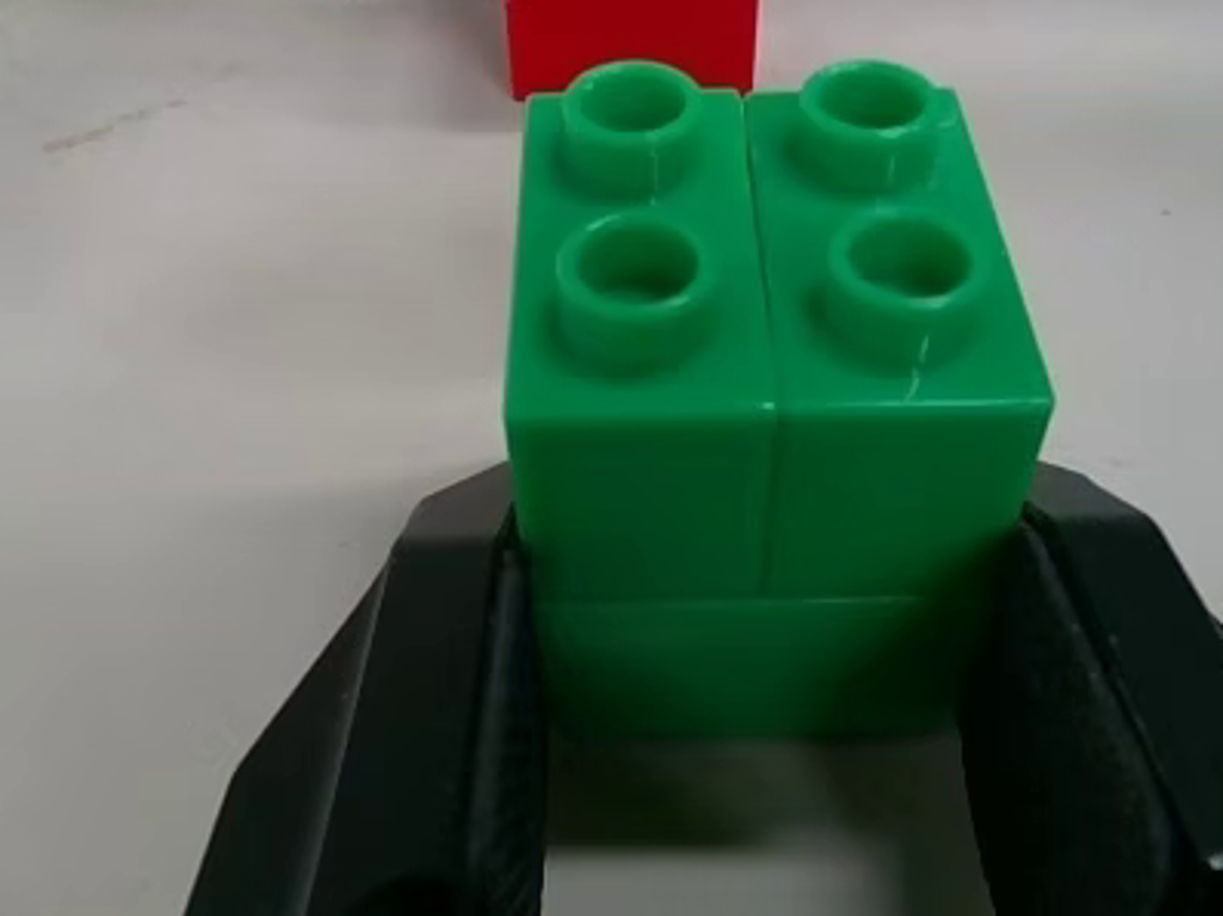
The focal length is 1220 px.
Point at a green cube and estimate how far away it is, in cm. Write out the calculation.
Location: (640, 358)
Edges: (511, 331), (766, 331)
Span in pixels = 766 - 511 = 255 px
Physical span ≈ 1.6 cm
Distance = focal length × physical span / span in pixels = 1220 × 1.6 / 255 = 7.7 cm
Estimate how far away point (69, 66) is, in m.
0.170
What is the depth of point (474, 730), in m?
0.064
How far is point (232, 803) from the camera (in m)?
0.066
